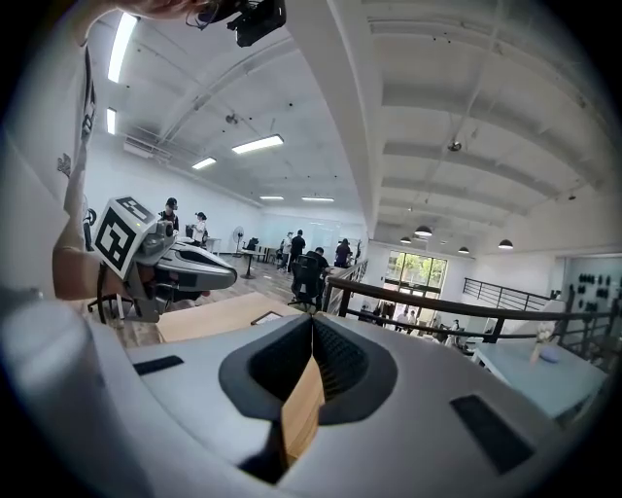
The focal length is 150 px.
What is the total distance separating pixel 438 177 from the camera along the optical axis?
10.083ft

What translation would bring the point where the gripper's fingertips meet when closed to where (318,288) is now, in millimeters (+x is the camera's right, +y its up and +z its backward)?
(109, -697, -2387)

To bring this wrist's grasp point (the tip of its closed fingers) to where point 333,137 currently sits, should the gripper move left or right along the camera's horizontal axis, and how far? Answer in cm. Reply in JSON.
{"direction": "right", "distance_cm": 50.7}

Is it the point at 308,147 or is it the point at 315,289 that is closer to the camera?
the point at 315,289

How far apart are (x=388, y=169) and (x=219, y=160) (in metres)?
5.95

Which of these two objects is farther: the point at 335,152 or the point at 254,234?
the point at 254,234

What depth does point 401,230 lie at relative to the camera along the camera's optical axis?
598.2cm

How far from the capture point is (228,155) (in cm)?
427.1

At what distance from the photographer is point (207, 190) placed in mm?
5038

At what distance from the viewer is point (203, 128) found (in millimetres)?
2791

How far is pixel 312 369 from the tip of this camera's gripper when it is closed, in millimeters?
613

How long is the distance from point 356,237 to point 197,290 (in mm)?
5987

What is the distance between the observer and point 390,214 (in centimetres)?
605.8

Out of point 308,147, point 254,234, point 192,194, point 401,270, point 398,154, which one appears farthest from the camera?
point 254,234

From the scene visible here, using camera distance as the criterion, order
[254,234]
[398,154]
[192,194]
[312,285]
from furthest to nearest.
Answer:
[254,234] → [192,194] → [398,154] → [312,285]

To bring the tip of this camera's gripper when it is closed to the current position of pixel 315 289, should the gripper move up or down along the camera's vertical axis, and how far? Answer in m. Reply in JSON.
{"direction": "down", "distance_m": 0.697}

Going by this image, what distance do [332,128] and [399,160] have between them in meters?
1.84

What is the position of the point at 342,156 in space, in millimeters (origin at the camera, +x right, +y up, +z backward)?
(831, 2459, -3647)

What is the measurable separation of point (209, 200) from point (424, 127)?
23.470ft

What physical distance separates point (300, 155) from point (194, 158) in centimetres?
405.6

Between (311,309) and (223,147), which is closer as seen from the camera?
(311,309)

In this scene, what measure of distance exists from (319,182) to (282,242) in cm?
288.7

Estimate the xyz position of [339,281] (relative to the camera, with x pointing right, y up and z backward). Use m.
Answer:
(0.223, -0.297, -1.172)

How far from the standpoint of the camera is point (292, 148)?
12.016 ft

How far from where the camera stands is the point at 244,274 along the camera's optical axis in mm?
4226

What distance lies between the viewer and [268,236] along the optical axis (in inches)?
252.73

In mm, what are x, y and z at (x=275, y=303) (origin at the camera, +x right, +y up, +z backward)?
(-287, -457, -1080)
